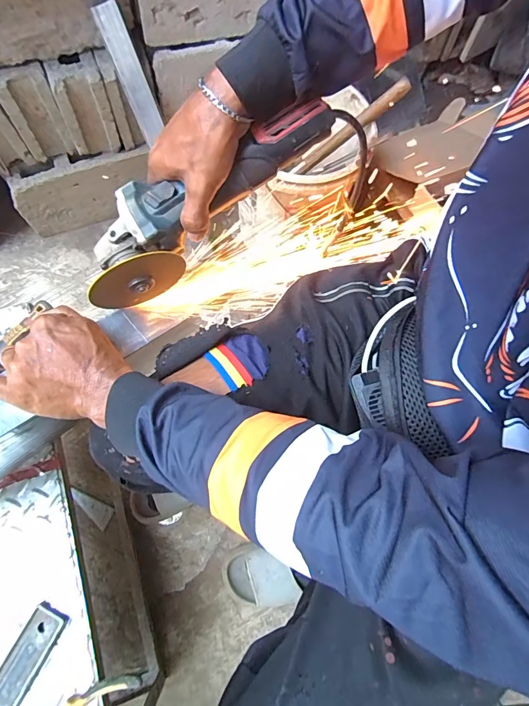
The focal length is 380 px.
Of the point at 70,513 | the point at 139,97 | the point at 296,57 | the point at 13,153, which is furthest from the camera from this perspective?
the point at 13,153

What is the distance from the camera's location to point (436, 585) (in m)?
0.173

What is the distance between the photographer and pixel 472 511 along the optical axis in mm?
169

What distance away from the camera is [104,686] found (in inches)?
18.56

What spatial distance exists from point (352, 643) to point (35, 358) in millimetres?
371

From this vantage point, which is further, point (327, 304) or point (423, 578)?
point (327, 304)

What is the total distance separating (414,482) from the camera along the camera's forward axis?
198mm

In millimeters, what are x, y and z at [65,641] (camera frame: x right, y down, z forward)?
(-256, 369, 491)

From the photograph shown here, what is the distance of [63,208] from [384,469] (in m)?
1.014

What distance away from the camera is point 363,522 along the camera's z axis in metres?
0.195

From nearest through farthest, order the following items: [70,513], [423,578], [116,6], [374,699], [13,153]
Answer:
[423,578], [374,699], [70,513], [116,6], [13,153]

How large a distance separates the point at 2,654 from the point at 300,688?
1.295 feet

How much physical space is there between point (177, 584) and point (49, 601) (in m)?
0.331

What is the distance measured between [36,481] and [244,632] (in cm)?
50.7

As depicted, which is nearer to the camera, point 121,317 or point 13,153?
point 121,317

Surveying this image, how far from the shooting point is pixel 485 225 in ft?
0.707

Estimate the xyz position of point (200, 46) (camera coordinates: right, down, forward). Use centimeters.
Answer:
(-12.6, -59.6, 72.9)

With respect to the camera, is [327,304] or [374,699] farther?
[327,304]

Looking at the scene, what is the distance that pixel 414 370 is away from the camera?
29.3cm

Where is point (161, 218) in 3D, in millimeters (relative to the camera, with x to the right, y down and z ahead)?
(-100, -131, 365)

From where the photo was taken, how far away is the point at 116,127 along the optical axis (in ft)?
2.724

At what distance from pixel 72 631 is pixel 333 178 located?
81.4cm

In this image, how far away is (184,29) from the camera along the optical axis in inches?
27.61
